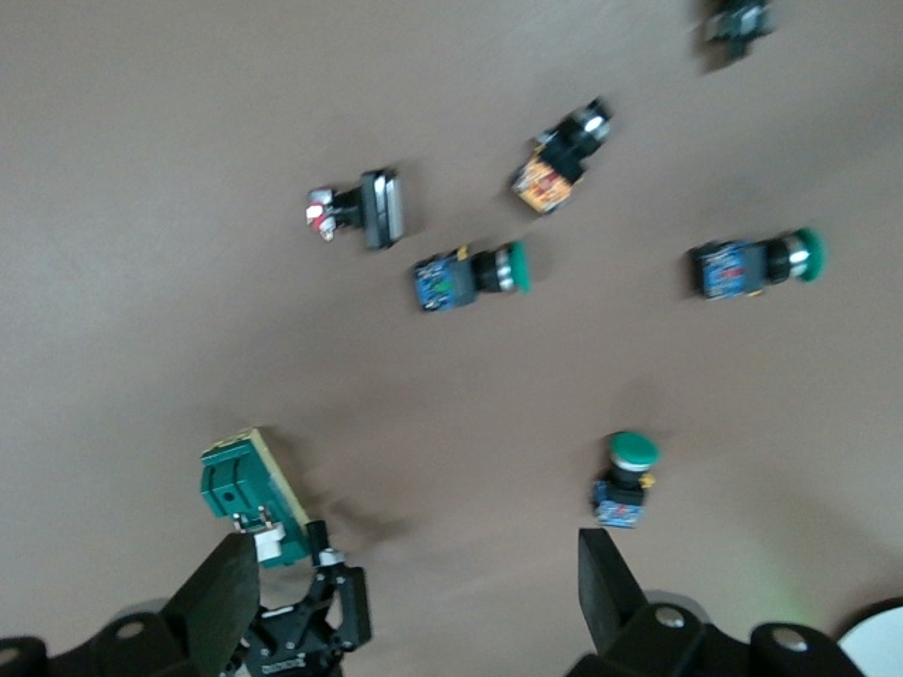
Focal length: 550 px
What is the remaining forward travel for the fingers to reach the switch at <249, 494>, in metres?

0.253 m

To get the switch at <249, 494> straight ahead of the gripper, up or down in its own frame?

down

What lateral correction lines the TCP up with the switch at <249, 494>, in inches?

5.8 in left

